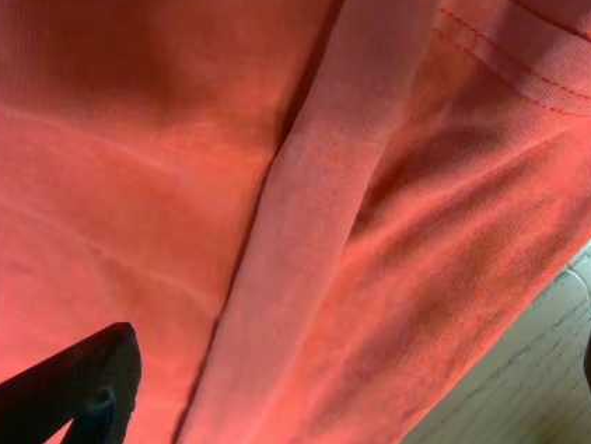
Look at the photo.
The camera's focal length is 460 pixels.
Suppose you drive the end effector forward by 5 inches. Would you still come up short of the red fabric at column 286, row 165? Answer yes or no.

No.

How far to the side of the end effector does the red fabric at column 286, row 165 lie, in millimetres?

left by 25

